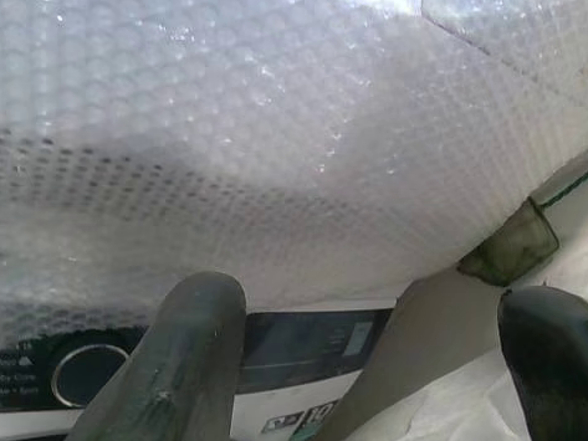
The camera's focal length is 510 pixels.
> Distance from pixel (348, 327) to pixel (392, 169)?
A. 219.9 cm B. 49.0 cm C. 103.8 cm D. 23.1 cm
D
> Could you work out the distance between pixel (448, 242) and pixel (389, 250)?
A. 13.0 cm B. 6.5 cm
B
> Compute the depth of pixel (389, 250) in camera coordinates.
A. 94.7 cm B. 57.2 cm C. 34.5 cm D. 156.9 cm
C
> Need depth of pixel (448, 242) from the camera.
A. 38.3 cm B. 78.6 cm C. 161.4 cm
A
